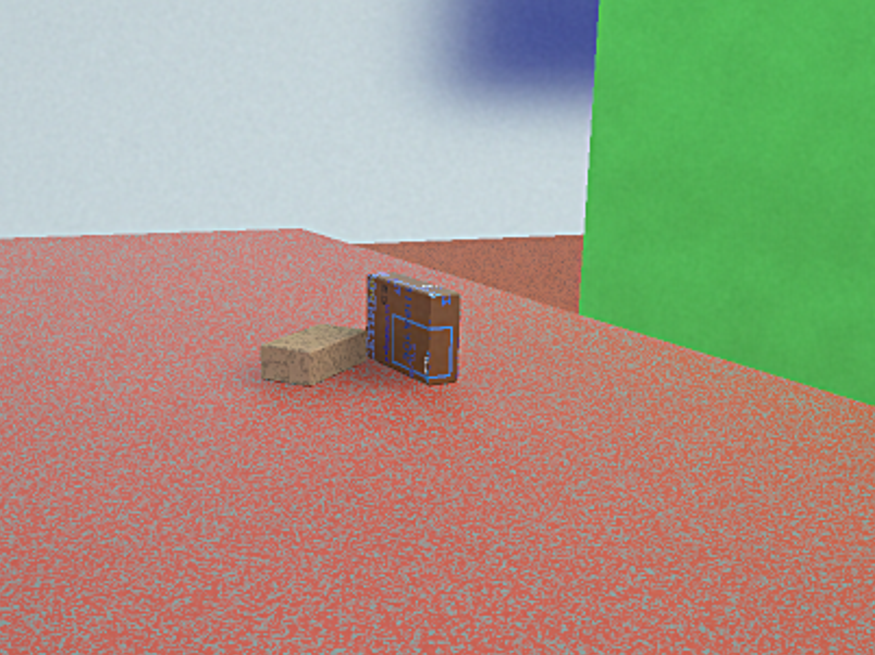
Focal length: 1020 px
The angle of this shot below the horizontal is 12°.
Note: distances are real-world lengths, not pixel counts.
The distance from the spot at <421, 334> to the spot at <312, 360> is 0.049 metres.
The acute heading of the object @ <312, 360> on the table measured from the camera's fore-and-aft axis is 23°.
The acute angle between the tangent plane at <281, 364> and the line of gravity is 0°.
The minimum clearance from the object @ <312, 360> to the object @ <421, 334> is 0.005 metres.
